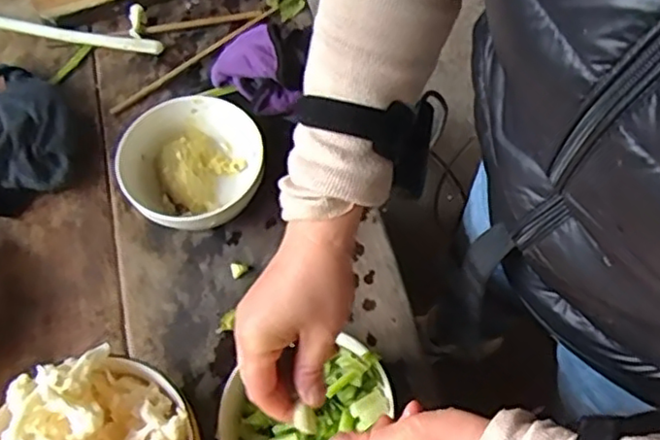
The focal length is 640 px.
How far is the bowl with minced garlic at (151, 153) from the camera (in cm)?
60.3
